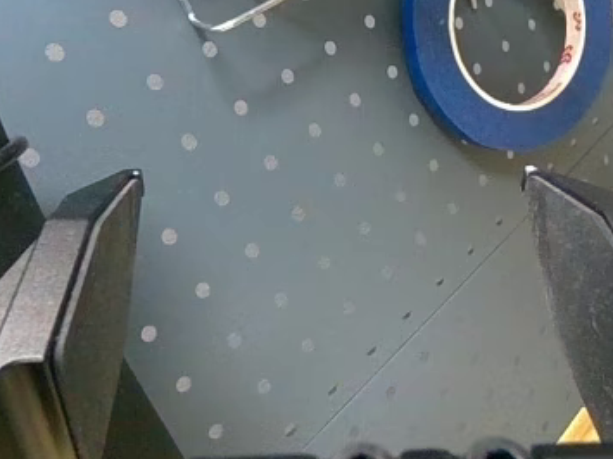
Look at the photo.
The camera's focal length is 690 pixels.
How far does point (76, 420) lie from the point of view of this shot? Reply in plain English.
The distance from the camera to point (76, 420) is 0.090 m.
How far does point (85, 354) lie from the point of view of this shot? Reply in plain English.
The distance from the camera to point (85, 354) is 0.093 m.
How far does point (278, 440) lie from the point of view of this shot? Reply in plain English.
The distance from the camera to point (278, 440) is 0.307 m.
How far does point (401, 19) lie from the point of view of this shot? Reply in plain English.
The distance from the camera to point (401, 19) is 0.318 m.
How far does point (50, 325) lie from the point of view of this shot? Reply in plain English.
The distance from the camera to point (50, 325) is 0.084 m.
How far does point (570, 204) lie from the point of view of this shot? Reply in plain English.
The distance from the camera to point (570, 204) is 0.111 m.
